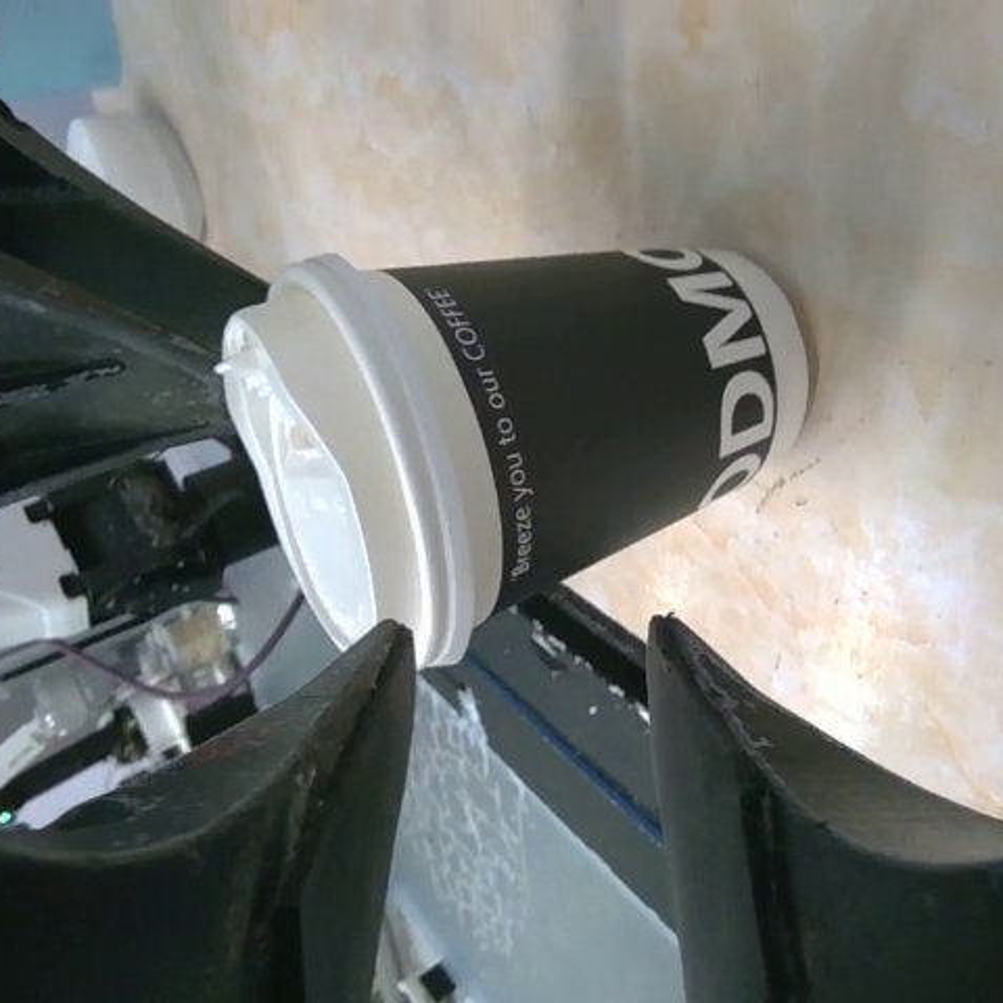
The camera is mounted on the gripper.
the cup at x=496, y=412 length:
5 inches.
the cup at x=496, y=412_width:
3 inches.
